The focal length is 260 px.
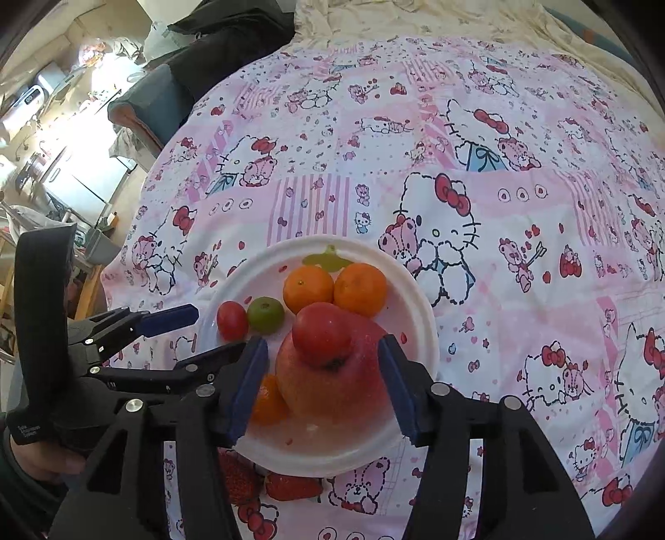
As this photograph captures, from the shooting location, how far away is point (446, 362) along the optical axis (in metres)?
0.165

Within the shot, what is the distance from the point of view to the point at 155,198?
0.331 meters

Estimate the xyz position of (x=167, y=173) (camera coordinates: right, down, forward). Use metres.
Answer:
(-0.256, -0.171, 0.345)

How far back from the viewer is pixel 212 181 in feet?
1.087

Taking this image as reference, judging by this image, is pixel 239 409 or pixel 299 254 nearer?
pixel 239 409

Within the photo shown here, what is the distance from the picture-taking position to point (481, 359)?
0.154m

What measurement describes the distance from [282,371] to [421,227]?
0.163 meters

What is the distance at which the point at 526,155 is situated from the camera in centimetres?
19.7

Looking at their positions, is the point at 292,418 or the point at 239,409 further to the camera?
the point at 292,418

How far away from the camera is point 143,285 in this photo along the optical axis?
0.926 feet

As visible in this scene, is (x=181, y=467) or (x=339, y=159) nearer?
(x=181, y=467)

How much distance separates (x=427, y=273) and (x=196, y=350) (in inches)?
8.28

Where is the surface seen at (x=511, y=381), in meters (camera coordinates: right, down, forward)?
(0.140, 0.077, 0.139)

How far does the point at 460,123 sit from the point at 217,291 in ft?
1.116

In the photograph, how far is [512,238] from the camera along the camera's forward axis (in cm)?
17.8

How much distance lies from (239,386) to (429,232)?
192 millimetres

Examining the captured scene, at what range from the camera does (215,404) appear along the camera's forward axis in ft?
0.235

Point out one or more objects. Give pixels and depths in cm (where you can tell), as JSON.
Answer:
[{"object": "cream blanket", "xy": [457, 20]}, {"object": "white plate", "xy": [420, 315], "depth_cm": 17.8}, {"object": "large red apple", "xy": [332, 386], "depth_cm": 12.5}]
